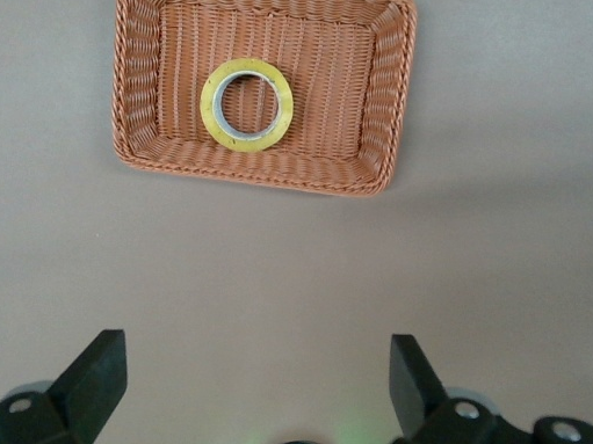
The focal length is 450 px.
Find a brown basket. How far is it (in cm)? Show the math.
Position in the image: (338, 36)
Opposite edges: (115, 58), (405, 95)
Size in the image = sqrt((405 - 115)**2 + (95 - 58)**2) = 292 px
Real size ~ 34.3 cm
Depth = focal length * real size / size in the image = 450 * 34.3 / 292 = 52.9 cm
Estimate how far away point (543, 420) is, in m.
0.101
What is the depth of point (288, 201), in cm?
62.4
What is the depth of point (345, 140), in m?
0.598
